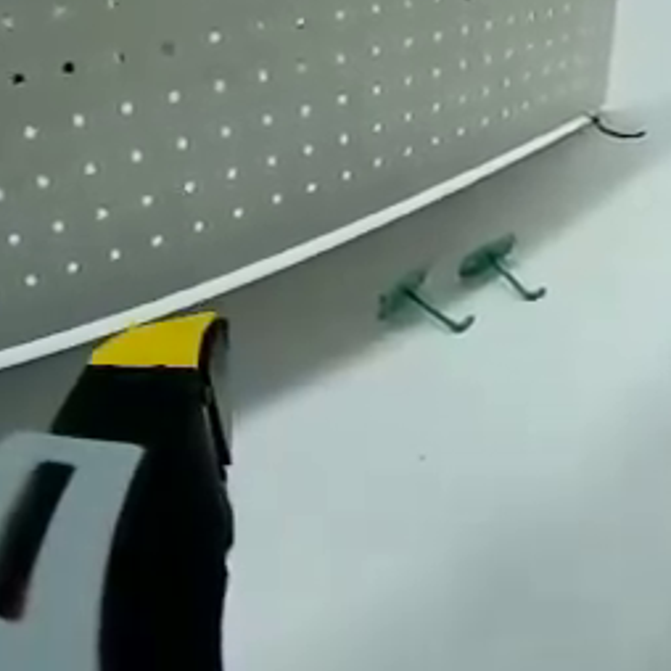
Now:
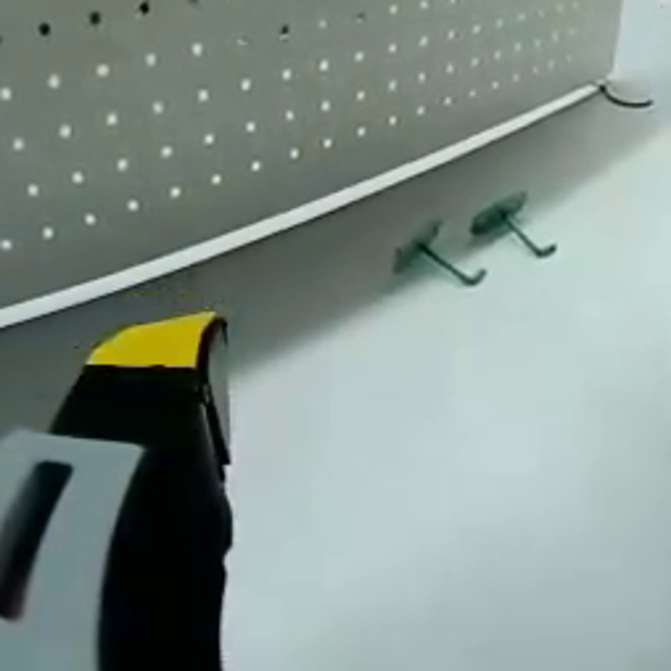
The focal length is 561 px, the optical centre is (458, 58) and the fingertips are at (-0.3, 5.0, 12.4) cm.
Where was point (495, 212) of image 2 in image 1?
[483, 255]
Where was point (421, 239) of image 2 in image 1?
[407, 285]
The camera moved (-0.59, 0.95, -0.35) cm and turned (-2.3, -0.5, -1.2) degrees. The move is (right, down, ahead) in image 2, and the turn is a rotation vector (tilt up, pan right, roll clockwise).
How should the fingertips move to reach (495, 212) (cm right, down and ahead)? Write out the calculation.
Match in image 1: (483, 255)
Lens distortion: too large to triangulate
Depth by eye ~ 34.3 cm
Right of the camera ~ 2.3 cm
Down from the camera ~ 9.7 cm
Offset = (right, down, depth) - fingertips = (2.3, 9.7, 34.3) - (-0.3, 5.0, 12.4) = (2.6, 4.7, 21.9) cm
Between the fingers? no
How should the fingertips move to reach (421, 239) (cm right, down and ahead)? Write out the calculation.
Match in image 1: (407, 285)
Lens distortion: too large to triangulate
Depth by eye ~ 31.5 cm
Right of the camera ~ -2.2 cm
Down from the camera ~ 10.5 cm
Offset = (right, down, depth) - fingertips = (-2.2, 10.5, 31.5) - (-0.3, 5.0, 12.4) = (-1.9, 5.5, 19.1) cm
Between the fingers? no
